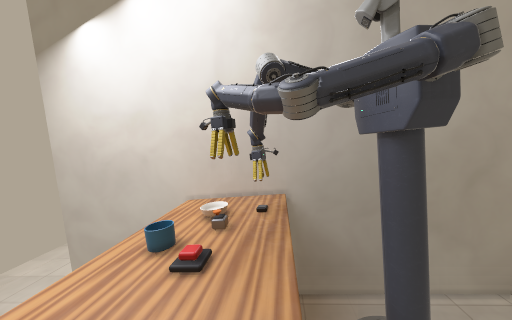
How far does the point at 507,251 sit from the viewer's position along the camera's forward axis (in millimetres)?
1180

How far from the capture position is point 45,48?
142.8 cm

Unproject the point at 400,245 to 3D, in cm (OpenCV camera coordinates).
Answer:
(54.5, 32.2, 73.1)

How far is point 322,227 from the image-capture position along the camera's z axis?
129.8 centimetres

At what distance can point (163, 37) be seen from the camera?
131.8cm

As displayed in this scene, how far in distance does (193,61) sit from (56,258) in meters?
2.729

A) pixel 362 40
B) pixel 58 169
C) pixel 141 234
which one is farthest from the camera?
pixel 58 169

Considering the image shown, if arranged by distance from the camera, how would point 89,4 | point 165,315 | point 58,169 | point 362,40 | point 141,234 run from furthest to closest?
point 58,169 → point 89,4 → point 362,40 → point 141,234 → point 165,315

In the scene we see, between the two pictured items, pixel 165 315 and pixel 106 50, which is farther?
pixel 106 50

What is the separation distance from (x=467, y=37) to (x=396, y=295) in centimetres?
87.6

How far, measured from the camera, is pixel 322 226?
4.258 feet

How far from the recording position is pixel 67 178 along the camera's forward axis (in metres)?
1.496

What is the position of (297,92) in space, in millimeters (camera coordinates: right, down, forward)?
(98, -160, 460)

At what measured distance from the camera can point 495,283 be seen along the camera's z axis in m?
1.202

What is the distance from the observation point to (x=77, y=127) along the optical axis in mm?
1450

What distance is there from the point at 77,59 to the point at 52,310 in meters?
1.654

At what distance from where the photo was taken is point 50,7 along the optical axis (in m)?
1.396

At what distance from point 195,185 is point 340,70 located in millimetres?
1179

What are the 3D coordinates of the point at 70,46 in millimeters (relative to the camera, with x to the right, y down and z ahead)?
(-1342, -821, 1403)

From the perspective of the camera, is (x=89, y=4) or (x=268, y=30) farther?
(x=89, y=4)

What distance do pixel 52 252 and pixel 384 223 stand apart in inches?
138.37

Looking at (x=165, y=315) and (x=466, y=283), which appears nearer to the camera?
(x=165, y=315)

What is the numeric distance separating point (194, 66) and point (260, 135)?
742 mm
